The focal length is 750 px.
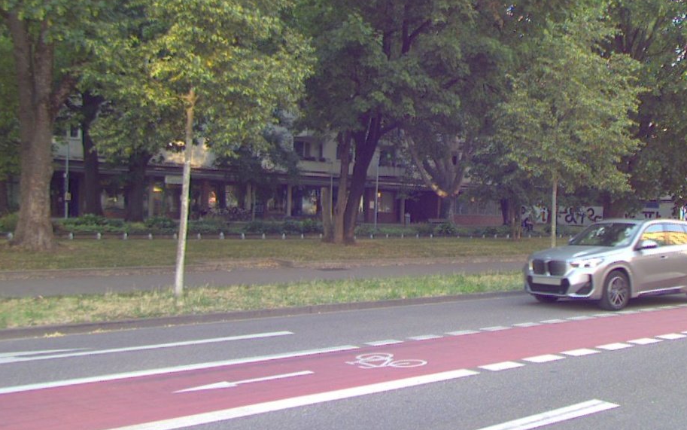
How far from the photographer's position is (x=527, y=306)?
12964 millimetres

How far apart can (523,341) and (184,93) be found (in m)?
7.11

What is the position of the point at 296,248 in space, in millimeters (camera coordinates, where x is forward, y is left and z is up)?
(21369, 1327, -907)

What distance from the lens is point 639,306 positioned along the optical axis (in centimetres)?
1295

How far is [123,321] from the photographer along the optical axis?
10.6 meters

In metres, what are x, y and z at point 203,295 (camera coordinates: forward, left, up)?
(12.64, 2.33, -1.29)

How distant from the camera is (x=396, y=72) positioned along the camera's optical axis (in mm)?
17088

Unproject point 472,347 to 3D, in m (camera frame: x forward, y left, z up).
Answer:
(8.71, -1.53, -1.50)

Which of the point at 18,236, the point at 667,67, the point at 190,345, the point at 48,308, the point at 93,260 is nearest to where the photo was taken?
the point at 190,345

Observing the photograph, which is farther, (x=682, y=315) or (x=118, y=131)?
(x=118, y=131)

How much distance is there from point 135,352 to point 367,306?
5414mm

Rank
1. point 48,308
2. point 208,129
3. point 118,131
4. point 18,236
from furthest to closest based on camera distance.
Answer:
point 18,236
point 118,131
point 208,129
point 48,308

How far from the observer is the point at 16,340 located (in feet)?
30.5

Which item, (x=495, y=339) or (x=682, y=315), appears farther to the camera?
(x=682, y=315)

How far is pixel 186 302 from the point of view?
472 inches

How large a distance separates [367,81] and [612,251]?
726 cm

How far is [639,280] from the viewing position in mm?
13199

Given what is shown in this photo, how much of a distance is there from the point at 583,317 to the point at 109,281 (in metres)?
9.03

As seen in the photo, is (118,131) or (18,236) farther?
(18,236)

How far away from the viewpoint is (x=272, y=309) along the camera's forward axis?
12.0m

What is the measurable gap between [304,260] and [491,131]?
22.6 feet

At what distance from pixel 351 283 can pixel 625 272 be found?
18.0 feet

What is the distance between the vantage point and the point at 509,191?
27360 mm
